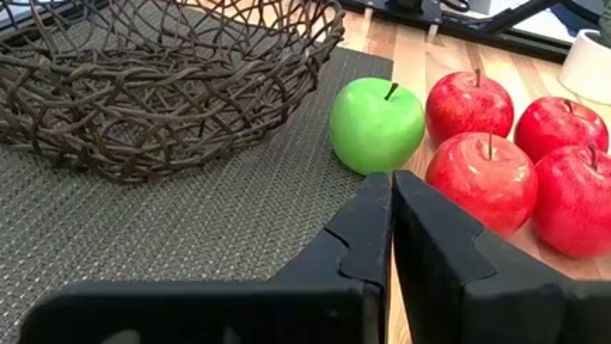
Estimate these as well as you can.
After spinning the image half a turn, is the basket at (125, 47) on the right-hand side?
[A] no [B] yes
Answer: B
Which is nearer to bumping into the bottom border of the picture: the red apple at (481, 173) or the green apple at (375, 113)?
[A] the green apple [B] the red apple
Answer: B
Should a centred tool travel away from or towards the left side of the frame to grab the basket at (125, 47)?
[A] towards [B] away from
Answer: A
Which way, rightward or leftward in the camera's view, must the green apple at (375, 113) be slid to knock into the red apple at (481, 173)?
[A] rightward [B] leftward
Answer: A
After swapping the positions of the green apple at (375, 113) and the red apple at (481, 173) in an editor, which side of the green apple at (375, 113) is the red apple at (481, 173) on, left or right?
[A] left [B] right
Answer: A
